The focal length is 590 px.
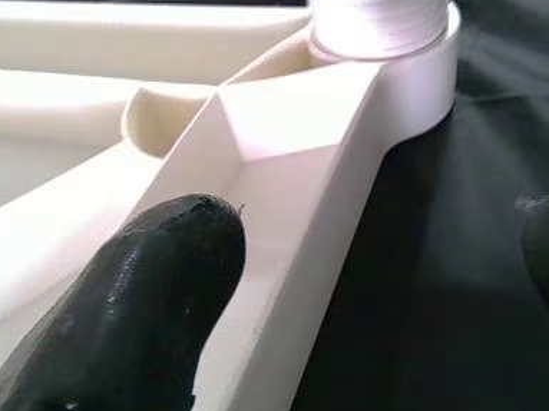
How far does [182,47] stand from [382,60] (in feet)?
0.285

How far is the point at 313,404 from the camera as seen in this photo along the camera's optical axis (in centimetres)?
15.4

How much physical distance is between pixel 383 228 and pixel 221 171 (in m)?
0.057

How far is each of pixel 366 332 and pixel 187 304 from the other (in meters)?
0.096

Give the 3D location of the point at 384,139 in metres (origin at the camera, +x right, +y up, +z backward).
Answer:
(0.040, 0.024, -0.208)

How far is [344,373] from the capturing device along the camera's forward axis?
0.158 metres

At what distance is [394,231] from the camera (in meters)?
0.188

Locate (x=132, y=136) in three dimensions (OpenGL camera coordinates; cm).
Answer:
(-4.3, 2.1, -18.5)

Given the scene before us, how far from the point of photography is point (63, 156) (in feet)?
0.726

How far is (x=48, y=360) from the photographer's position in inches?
2.48

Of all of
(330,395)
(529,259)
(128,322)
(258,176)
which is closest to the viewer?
(128,322)

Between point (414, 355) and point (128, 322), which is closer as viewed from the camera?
point (128, 322)

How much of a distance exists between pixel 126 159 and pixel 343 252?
71 millimetres

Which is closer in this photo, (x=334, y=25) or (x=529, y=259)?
(x=529, y=259)

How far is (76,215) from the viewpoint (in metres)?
0.182

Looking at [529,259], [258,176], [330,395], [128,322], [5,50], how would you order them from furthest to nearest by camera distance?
1. [5,50]
2. [258,176]
3. [330,395]
4. [529,259]
5. [128,322]

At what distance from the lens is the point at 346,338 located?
0.541ft

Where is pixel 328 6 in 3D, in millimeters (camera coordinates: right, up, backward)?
(18, 64, -185)

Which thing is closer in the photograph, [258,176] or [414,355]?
[414,355]

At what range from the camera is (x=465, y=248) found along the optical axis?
0.577ft

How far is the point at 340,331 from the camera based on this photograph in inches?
6.57

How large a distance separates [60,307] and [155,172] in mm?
103

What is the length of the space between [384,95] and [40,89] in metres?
0.124
